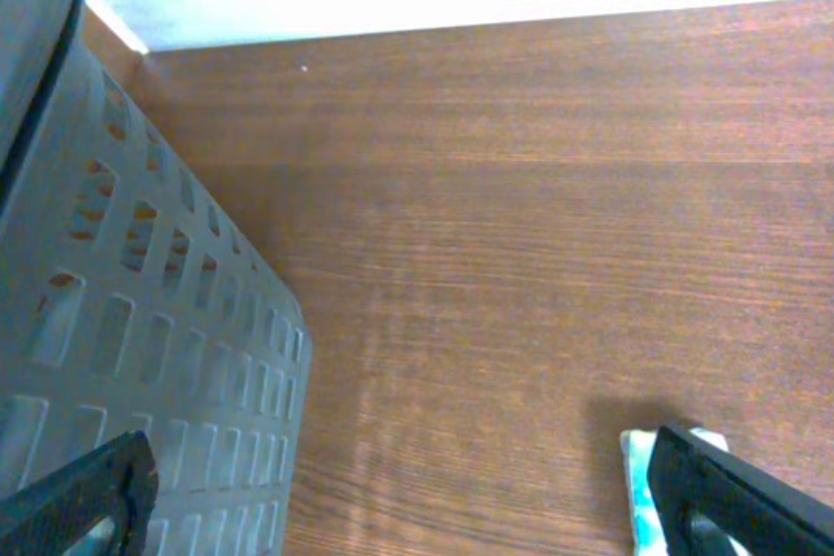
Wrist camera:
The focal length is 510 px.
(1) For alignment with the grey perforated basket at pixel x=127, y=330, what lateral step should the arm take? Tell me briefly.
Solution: Roughly 9 cm to the left for the grey perforated basket at pixel x=127, y=330.
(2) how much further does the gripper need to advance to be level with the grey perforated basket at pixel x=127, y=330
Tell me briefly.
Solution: 7 cm forward.
